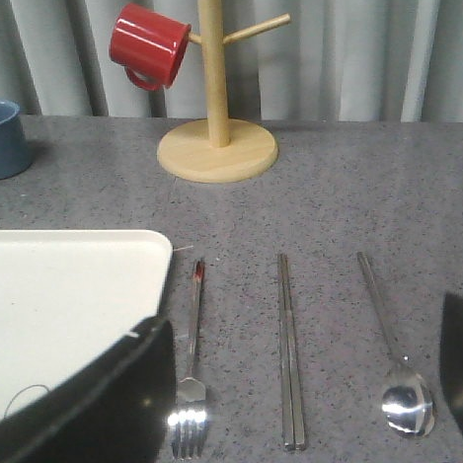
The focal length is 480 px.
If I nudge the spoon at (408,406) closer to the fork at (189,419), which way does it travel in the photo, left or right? Left
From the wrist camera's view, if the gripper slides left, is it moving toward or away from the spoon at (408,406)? Away from
